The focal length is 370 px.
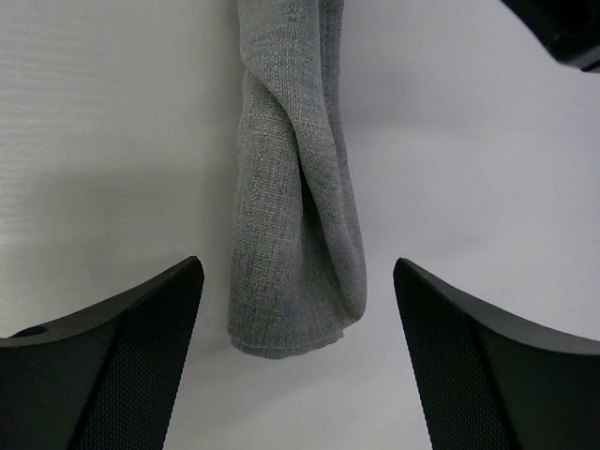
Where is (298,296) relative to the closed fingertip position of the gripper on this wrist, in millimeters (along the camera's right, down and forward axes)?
(2, 11, -1)

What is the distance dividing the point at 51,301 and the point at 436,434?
14.0 cm

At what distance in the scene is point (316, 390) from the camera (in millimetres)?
204

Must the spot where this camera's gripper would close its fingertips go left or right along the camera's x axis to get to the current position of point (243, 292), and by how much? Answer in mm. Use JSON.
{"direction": "left", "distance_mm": 19}

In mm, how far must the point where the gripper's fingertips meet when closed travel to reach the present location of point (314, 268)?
11

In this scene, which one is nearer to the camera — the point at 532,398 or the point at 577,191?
the point at 532,398

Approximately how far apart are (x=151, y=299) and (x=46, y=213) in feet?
0.223

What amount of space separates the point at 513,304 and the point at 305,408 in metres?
0.230

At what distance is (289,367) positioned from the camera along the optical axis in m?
0.195

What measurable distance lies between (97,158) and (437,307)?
136mm

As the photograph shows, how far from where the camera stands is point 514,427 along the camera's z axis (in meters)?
0.068

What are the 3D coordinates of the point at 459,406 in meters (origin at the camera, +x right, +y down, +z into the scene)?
(0.039, 0.045, 0.090)

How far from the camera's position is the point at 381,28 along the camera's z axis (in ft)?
0.765

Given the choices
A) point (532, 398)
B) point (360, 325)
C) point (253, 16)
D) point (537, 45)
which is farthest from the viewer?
point (537, 45)

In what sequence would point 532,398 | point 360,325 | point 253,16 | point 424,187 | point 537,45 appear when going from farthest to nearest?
point 537,45, point 424,187, point 360,325, point 253,16, point 532,398

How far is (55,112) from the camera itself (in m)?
0.137

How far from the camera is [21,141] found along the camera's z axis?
0.132 metres

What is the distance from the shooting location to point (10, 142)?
130 mm

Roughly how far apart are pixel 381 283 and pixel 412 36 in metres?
0.170

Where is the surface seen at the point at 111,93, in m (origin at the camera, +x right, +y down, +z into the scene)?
(-0.077, -0.053, 0.147)

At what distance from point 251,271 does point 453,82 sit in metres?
0.229

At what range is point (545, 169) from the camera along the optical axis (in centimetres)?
36.6

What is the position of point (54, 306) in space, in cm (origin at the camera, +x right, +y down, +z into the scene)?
(-9.3, 3.1, 13.7)

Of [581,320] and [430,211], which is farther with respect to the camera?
[581,320]

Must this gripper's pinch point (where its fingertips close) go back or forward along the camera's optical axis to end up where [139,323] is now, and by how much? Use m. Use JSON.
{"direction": "back", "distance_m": 0.055}

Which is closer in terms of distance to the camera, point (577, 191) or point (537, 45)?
point (537, 45)

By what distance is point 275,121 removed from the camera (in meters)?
0.136
